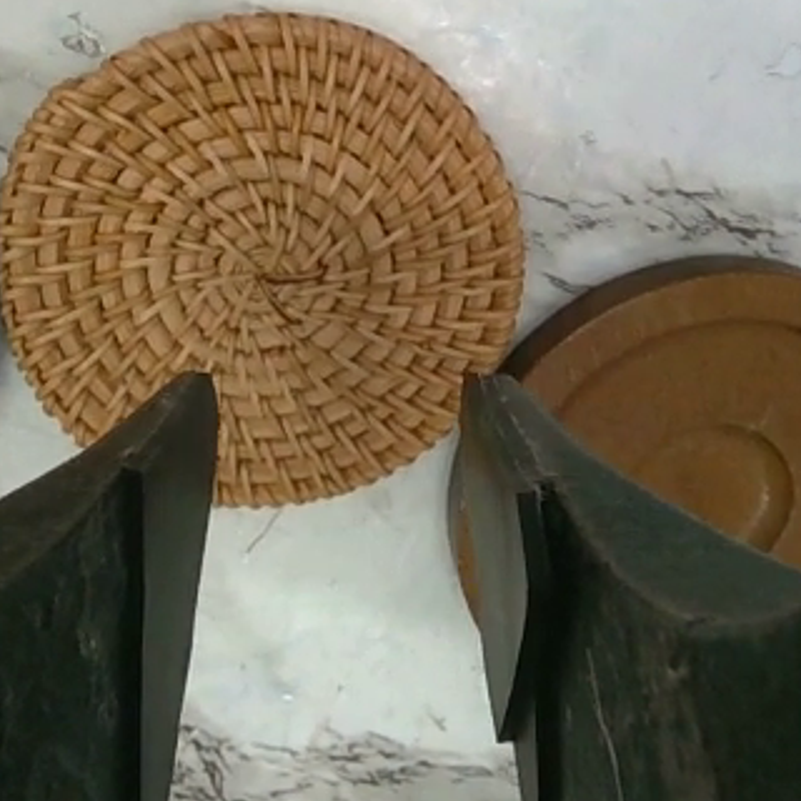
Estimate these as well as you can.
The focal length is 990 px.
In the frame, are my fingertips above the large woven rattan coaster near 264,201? No.
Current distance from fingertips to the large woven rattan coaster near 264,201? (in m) My estimate: 0.047 m.
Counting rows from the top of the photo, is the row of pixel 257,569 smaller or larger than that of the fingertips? The row number is larger for pixel 257,569.
